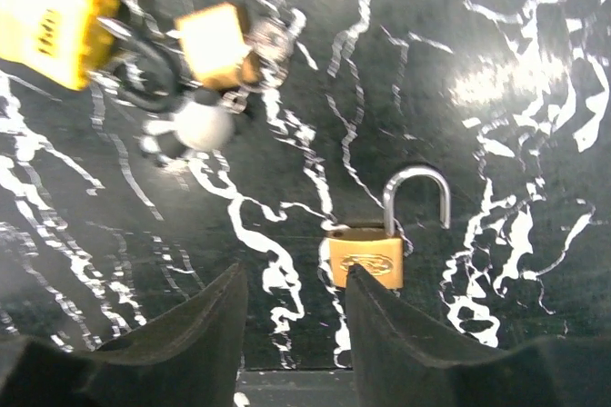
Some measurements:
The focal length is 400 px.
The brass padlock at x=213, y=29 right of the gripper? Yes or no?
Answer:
No
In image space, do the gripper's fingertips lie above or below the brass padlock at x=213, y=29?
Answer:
Below
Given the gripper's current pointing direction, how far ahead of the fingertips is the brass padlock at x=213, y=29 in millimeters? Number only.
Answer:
79
